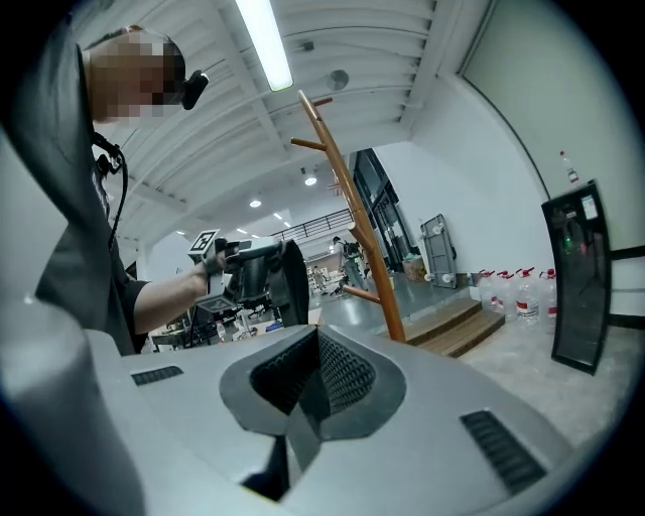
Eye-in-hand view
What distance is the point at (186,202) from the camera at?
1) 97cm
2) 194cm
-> 2
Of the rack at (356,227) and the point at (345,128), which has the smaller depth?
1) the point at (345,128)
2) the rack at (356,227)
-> 2
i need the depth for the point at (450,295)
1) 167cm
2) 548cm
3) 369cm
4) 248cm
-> 1
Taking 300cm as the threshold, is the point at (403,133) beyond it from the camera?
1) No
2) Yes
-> 1
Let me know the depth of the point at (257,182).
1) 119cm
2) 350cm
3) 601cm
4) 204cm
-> 4
